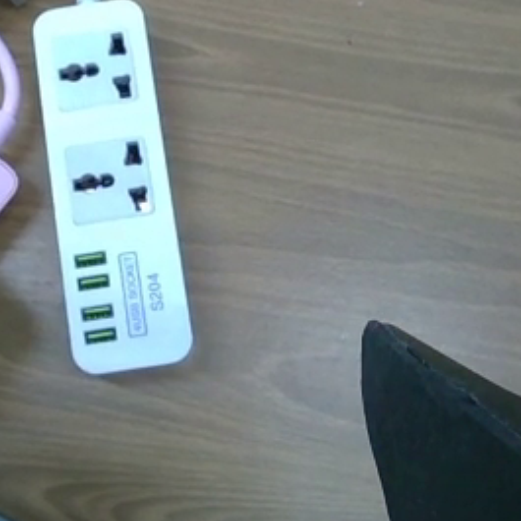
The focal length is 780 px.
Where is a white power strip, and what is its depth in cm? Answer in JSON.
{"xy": [128, 317], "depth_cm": 30.9}
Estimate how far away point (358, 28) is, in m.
0.36
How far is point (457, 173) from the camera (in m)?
0.34
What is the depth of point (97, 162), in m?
0.32
